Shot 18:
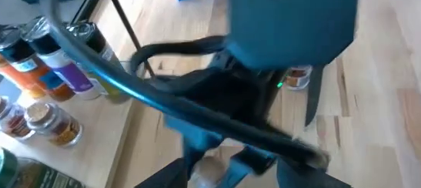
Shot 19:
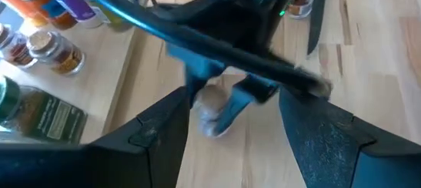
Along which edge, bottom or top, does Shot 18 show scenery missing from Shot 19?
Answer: Top
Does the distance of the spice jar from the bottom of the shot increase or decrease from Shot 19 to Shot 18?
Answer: Decrease
